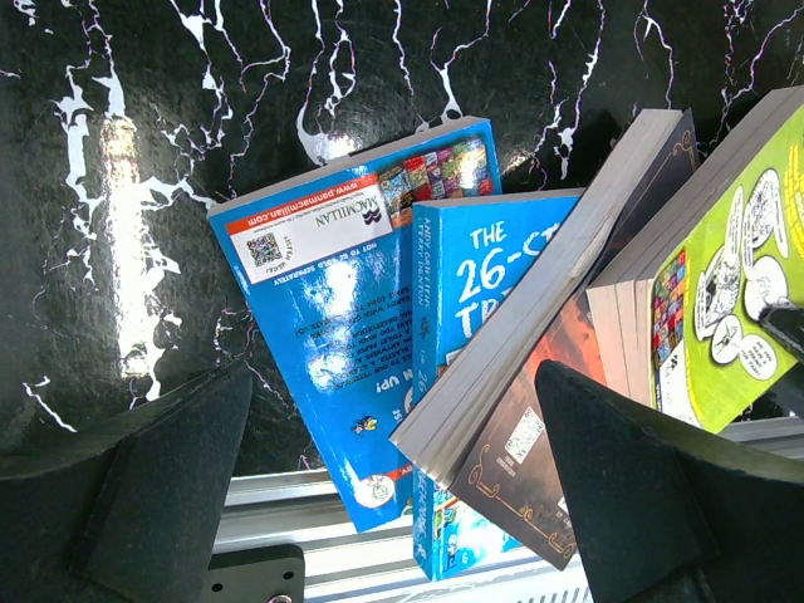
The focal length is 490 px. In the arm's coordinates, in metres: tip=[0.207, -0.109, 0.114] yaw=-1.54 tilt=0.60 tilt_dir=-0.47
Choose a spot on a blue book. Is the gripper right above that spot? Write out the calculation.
Blue book: pixel (317, 244)
Where the gripper would land: (341, 286)
Offset right in the image ~ -0.010 m
Offset up in the image ~ 0.020 m
Image right, in the arm's axes = (cos(yaw), sin(yaw)) = (cos(-1.54), sin(-1.54)) = (0.031, -1.000)
Image up, in the arm's axes = (-sin(yaw), cos(yaw)) = (1.000, 0.031)
Move = offset right * image right + offset up * image up = -0.010 * (0.031, -1.000) + 0.020 * (1.000, 0.031) = (0.020, 0.011) m
New position = tip + move = (0.207, -0.109) + (0.020, 0.011) = (0.227, -0.098) m
Length of the move = sqrt(0.020**2 + 0.011**2) = 0.023 m
Lined up (within 0.02 m)? 0.023 >= 0.02, so no
